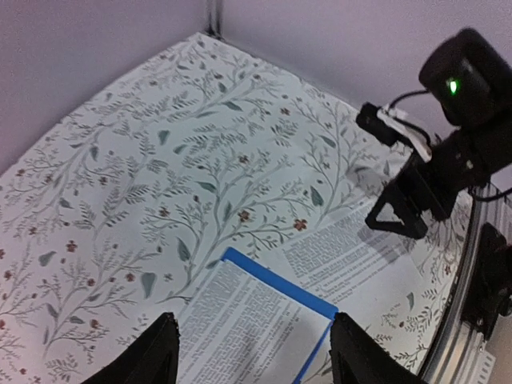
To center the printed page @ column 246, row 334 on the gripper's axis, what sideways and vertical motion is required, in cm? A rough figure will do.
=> left by 1, down by 18
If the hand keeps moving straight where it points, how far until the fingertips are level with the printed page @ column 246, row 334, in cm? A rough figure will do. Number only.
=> 12
